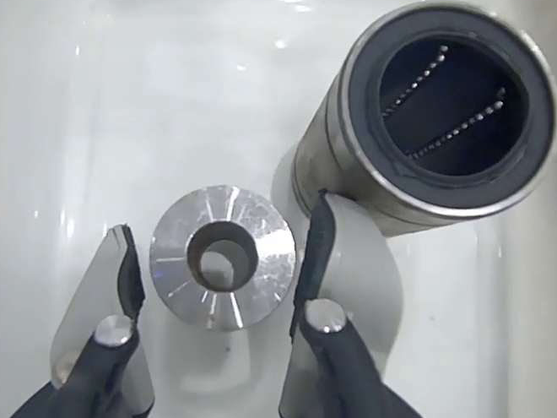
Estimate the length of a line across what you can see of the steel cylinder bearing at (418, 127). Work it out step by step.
True span ~ 5.0 cm
Opposite edges: (333, 80), (531, 190)
Apparent span = sqrt((531 - 333)**2 + (190 - 80)**2) = 227 px
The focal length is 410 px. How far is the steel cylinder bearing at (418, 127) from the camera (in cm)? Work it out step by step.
Distance = focal length * true span / apparent span = 410 * 5.0 / 227 = 9.0 cm
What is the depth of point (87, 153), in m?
0.159
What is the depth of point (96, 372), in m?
0.079
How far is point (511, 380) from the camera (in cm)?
14.4
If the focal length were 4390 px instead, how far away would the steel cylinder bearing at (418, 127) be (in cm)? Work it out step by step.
Distance = focal length * true span / apparent span = 4390 * 5.0 / 227 = 96.7 cm
